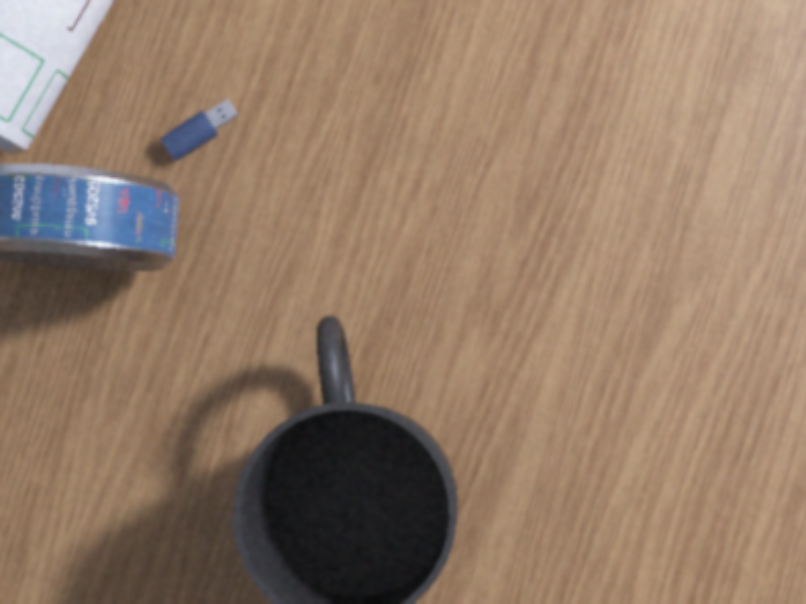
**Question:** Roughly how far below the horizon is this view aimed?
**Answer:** About 85°.

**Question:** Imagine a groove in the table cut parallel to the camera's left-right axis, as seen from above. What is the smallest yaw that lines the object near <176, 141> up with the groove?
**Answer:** About 34°.

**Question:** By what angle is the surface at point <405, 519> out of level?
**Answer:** About 0°.

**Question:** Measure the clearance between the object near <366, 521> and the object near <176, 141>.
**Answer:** About 4 inches.

